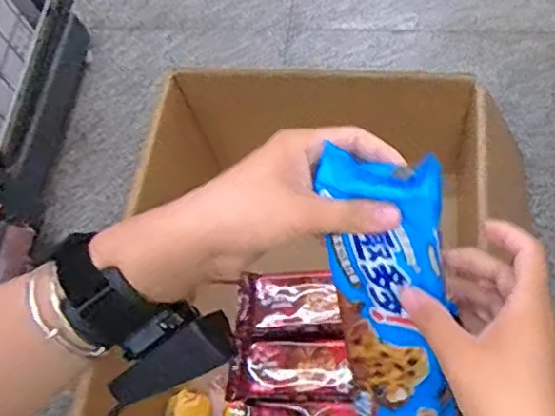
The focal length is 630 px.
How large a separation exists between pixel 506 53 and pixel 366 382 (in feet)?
2.966

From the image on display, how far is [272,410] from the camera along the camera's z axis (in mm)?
746

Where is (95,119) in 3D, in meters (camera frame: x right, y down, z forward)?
(-0.321, -0.165, 1.252)

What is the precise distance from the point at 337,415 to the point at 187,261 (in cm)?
42.9

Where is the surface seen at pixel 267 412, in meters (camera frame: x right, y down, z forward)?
(-0.004, 0.235, 0.746)

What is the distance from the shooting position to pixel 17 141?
110.6 cm

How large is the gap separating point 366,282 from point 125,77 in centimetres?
99.2

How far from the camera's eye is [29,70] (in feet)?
3.618

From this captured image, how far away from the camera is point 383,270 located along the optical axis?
1.257 ft

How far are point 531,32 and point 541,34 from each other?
0.020 metres

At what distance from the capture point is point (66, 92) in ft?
4.017

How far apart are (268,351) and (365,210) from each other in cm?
43.8

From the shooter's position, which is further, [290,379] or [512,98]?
[512,98]

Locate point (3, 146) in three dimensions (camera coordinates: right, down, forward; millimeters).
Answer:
(-400, -95, 1056)

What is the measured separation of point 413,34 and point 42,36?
2.142 ft

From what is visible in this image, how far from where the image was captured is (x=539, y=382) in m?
0.297

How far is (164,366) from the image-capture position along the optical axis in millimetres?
386

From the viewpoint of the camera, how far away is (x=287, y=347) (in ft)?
2.474

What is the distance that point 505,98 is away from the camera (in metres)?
1.095
